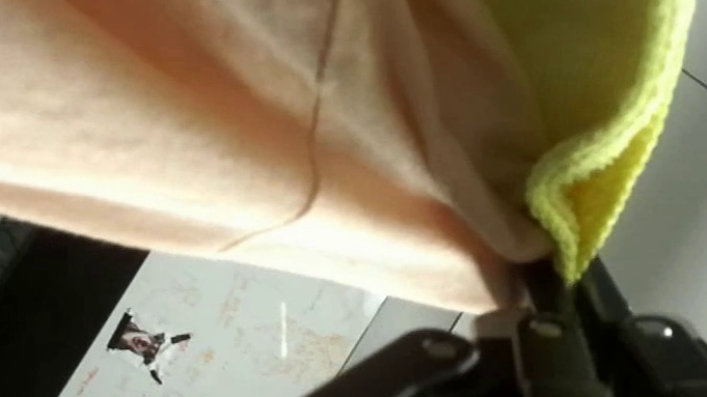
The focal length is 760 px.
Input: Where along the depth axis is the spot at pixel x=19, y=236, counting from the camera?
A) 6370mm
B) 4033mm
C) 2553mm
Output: C
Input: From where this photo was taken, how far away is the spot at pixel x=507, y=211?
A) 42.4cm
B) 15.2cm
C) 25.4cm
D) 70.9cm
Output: B
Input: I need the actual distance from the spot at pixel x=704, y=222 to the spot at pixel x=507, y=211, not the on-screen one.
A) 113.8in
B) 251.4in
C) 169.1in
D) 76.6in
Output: A
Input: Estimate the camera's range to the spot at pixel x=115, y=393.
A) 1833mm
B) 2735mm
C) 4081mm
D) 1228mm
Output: B
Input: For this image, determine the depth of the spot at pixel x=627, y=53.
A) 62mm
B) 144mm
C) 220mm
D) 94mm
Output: B
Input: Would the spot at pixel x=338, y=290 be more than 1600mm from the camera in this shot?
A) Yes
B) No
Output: A
